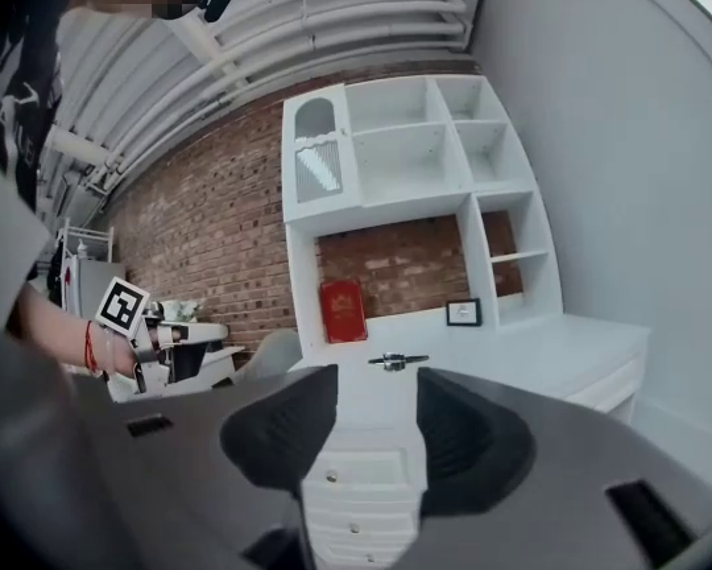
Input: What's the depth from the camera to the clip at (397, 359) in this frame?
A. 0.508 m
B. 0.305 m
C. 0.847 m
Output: A.
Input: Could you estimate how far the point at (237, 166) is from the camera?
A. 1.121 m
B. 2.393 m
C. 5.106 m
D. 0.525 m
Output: A.
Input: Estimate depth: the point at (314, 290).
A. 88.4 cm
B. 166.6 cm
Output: A.
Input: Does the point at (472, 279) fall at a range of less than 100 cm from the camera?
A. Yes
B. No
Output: A.
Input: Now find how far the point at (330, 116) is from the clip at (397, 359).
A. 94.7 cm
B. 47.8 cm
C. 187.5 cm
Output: A.
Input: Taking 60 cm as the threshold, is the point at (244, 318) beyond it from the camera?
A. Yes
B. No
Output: A.
